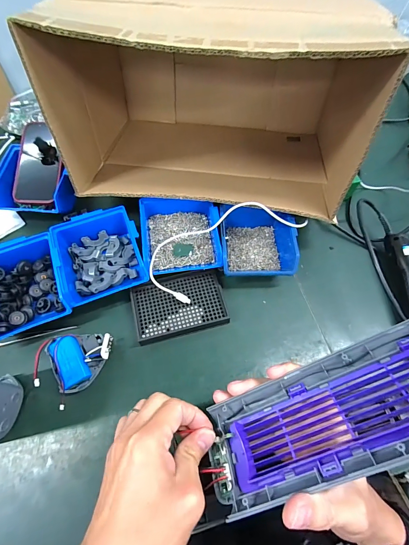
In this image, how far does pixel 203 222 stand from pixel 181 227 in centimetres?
4.0

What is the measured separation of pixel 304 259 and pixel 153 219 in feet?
0.870

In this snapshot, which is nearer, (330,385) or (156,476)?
(156,476)

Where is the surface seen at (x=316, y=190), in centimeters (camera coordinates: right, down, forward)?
(19.3, -14.1, 48.8)

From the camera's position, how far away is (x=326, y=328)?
0.432 metres

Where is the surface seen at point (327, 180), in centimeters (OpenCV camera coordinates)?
(21.4, -16.0, 49.7)

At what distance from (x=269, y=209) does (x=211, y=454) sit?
0.324m

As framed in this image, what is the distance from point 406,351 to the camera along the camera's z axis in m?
0.232

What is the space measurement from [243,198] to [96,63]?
0.331 metres

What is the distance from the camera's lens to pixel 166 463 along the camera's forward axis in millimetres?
215

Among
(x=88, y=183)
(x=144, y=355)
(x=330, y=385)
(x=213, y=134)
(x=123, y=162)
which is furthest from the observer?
(x=213, y=134)

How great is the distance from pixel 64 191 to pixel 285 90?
458 millimetres

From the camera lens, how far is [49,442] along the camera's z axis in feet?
1.182

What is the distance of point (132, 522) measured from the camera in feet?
0.641

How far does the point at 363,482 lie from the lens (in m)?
0.231

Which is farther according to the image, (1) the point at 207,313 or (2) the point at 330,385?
(1) the point at 207,313

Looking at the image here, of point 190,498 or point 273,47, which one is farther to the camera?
point 273,47

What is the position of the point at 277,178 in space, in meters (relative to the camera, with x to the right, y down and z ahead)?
(0.131, -0.171, 0.513)

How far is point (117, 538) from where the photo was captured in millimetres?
192

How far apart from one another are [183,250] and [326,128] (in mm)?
400

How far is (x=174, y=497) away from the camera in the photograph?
20.7 centimetres

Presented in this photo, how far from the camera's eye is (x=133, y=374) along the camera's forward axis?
1.331 feet

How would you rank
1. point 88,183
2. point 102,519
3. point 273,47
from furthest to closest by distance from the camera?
point 88,183 > point 273,47 > point 102,519
